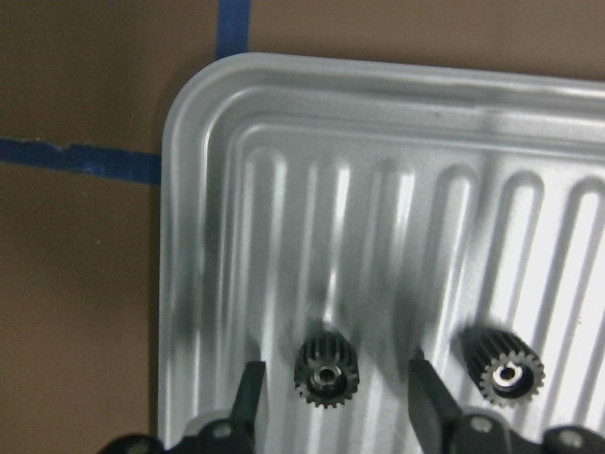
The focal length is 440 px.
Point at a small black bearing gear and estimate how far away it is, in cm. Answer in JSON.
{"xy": [326, 373], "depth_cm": 14.6}
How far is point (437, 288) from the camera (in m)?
0.144
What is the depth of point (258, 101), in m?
0.134
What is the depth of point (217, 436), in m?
0.107
